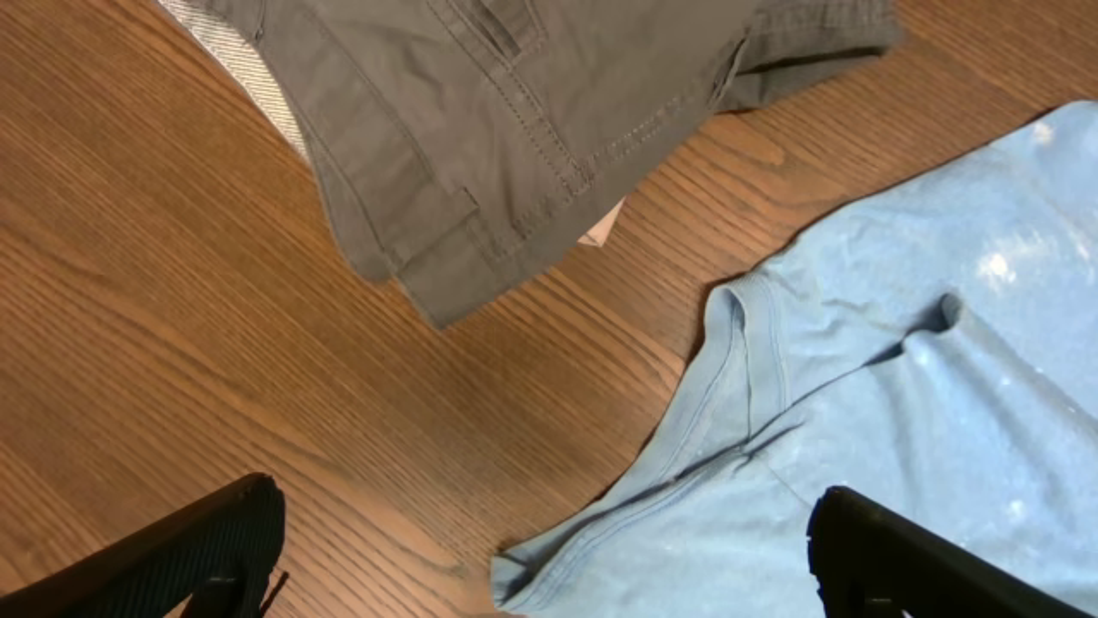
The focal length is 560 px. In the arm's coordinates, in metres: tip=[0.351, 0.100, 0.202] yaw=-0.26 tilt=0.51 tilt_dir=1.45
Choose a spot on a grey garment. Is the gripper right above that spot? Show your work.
Grey garment: pixel (489, 110)
Spot straight below the gripper: (577, 393)
Error right in the picture ~ -0.037 m
Error up in the picture ~ 0.127 m
Picture right, in the arm's axes = (cos(yaw), sin(yaw)) = (cos(-0.26), sin(-0.26)) = (0.966, -0.257)
Picture up, in the arm's axes = (-sin(yaw), cos(yaw)) = (0.257, 0.966)
Move = error right * picture right + error up * picture up = -0.037 * (0.966, -0.257) + 0.127 * (0.257, 0.966) = (-0.003, 0.132) m
Goal = tip + move = (0.351, 0.100) + (-0.003, 0.132) = (0.348, 0.232) m
Distance to move = sqrt((-0.003)**2 + 0.132**2) = 0.132 m
Lined up (within 0.02 m)? 0.132 >= 0.02, so no
